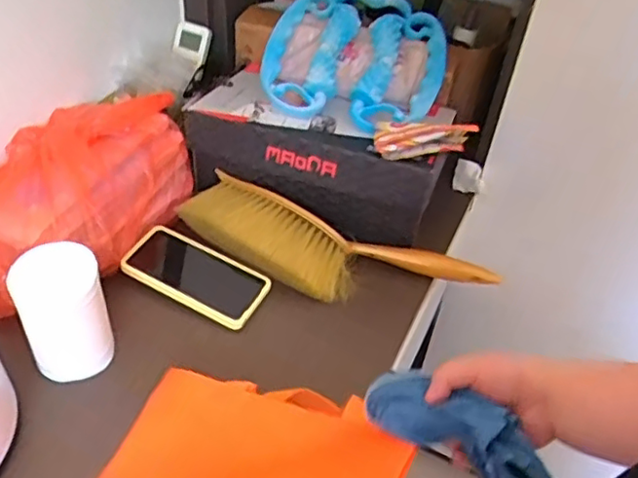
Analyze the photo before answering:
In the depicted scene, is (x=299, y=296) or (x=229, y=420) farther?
(x=299, y=296)

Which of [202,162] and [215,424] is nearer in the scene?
[215,424]

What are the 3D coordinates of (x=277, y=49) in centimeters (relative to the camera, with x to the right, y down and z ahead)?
(-5.6, -25.1, 83.4)

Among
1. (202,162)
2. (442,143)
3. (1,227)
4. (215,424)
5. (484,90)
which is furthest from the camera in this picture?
(484,90)

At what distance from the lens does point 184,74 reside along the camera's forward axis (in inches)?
36.84

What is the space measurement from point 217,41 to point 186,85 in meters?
0.10

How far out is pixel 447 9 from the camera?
103.3cm

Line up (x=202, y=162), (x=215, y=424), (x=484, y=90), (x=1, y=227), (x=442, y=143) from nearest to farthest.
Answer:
(x=215, y=424), (x=1, y=227), (x=442, y=143), (x=202, y=162), (x=484, y=90)

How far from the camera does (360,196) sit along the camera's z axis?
30.51 inches

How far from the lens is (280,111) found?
2.646 ft

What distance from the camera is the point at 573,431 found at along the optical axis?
18.90 inches

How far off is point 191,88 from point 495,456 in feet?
2.12

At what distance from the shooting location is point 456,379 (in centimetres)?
50.6

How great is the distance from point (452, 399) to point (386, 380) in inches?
2.22

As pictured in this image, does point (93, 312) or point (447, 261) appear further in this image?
point (447, 261)

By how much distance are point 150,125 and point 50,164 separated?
0.14 metres

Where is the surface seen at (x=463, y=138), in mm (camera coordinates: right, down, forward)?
(169, -118, 753)

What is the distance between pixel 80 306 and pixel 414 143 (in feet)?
1.33

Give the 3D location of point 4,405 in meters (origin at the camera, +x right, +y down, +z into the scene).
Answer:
(-0.296, 0.156, 0.584)

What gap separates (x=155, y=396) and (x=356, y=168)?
1.125 ft

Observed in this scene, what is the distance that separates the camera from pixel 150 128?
30.89 inches

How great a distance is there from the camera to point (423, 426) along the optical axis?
0.50 meters

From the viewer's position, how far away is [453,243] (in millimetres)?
1020
